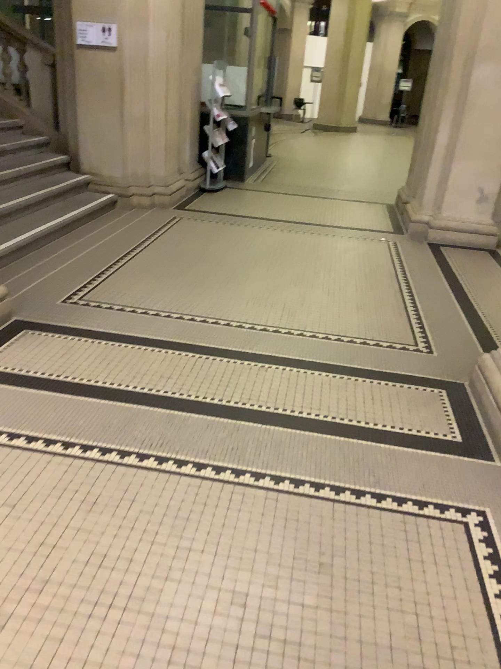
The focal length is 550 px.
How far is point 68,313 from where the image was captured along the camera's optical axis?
3.51 metres

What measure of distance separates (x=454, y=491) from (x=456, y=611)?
1.93 feet

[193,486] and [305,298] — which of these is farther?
[305,298]

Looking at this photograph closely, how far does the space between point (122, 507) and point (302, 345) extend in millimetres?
1662

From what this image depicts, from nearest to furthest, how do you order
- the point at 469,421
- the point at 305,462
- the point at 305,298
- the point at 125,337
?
the point at 305,462
the point at 469,421
the point at 125,337
the point at 305,298

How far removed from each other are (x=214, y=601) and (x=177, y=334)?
1.88 meters

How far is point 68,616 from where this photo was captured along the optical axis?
1596mm

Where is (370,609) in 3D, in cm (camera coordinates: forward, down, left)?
(170, 87, -37)

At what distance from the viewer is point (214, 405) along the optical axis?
2.68 m

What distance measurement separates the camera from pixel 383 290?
4.41 metres

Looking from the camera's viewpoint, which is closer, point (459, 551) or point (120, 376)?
point (459, 551)

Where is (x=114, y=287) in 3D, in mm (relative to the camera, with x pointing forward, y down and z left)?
(3984, -286, 971)

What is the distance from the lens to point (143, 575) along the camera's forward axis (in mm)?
1751

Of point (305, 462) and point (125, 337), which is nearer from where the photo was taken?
point (305, 462)

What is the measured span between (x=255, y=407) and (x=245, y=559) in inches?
36.7

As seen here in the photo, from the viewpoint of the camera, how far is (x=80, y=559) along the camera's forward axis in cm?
178

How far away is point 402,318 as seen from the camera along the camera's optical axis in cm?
391

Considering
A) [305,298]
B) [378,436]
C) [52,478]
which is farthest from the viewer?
[305,298]

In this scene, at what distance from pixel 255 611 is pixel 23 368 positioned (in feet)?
5.92

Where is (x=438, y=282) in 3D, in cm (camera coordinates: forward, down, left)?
(471, -38, -161)

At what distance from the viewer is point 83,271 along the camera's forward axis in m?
4.22

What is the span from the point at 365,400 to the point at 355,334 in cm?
81

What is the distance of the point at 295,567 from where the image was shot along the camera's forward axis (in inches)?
72.1
